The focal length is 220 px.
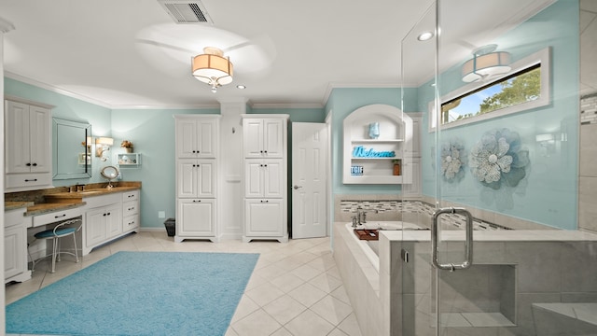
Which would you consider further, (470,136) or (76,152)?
(76,152)

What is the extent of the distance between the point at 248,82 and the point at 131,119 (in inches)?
112

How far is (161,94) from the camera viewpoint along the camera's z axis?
3688mm

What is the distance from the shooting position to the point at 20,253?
2389 millimetres

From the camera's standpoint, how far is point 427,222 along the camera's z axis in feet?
3.50

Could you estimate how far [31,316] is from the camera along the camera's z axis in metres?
1.86

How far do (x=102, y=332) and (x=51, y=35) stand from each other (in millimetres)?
2582

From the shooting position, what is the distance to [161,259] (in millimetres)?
3049

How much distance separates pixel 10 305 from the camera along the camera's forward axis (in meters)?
2.00

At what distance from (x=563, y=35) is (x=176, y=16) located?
2.17 metres

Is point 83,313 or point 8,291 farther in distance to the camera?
point 8,291

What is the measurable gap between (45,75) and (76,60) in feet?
2.99

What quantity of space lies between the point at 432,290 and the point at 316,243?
271 cm

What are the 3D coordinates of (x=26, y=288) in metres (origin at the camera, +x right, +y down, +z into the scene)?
(-2.85, 1.27, 2.29)

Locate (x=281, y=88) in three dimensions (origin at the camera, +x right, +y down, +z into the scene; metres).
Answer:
(-0.27, -1.23, 3.38)

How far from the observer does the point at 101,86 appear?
328 centimetres

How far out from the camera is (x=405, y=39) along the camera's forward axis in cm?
131

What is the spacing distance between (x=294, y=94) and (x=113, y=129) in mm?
3678

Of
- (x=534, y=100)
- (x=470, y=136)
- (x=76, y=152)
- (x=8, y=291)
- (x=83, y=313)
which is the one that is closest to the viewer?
(x=534, y=100)

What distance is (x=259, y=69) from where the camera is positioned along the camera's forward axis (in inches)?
106

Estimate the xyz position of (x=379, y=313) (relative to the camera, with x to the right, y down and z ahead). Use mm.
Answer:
(490, 881, 1328)

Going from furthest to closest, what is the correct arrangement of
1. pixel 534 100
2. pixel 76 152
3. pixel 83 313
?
pixel 76 152
pixel 83 313
pixel 534 100

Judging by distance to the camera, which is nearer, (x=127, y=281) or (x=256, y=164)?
(x=127, y=281)
